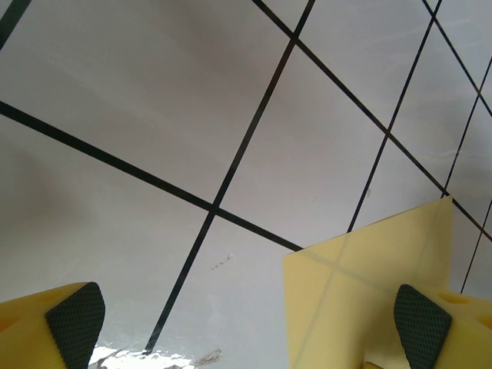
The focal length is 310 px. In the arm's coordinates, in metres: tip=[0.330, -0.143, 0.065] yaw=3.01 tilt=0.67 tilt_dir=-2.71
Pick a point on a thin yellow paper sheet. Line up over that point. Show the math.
Thin yellow paper sheet: at (342, 282)
Going straight down, the gripper lands at: (179, 247)
Offset right in the picture ≈ 0.114 m
Offset up in the picture ≈ -0.044 m
Picture right, in the arm's axes = (cos(yaw), sin(yaw)) = (cos(3.01), sin(3.01)) = (-0.991, 0.131)
Picture up, in the arm's axes = (-sin(yaw), cos(yaw)) = (-0.131, -0.991)
Move = offset right × picture right + offset up × picture up = 0.114 × (-0.991, 0.131) + (-0.044) × (-0.131, -0.991) = (-0.107, 0.059) m
Goal = tip + move = (0.330, -0.143) + (-0.107, 0.059) = (0.223, -0.084) m
Distance to move = √((-0.107)² + 0.059²) = 0.122 m
Lined up to begin with (within 0.02 m)? 0.122 ≥ 0.02, so no
